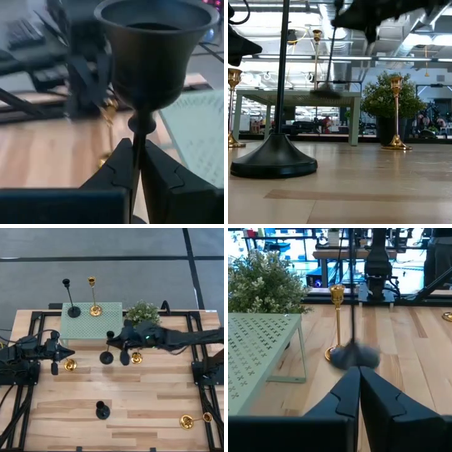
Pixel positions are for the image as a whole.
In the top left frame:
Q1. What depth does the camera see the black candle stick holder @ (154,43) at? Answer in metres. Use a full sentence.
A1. The camera is separated from the black candle stick holder @ (154,43) by 0.064 m.

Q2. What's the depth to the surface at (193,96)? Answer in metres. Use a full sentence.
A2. The z-distance from the camera to the surface at (193,96) is 0.375 m.

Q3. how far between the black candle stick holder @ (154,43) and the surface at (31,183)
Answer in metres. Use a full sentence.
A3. Taking depth into account, the black candle stick holder @ (154,43) and the surface at (31,183) are 0.419 m apart.

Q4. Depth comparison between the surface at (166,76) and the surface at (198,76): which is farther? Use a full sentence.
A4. Of the two, the surface at (166,76) and the surface at (198,76), the farther is the surface at (198,76).

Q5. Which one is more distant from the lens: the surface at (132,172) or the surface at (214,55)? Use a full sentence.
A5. Between the surface at (132,172) and the surface at (214,55), the more distant from the lens is the surface at (214,55).

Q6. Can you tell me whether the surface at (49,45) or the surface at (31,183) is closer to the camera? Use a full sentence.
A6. Between the surface at (49,45) and the surface at (31,183), the one closer to the camera is the surface at (31,183).

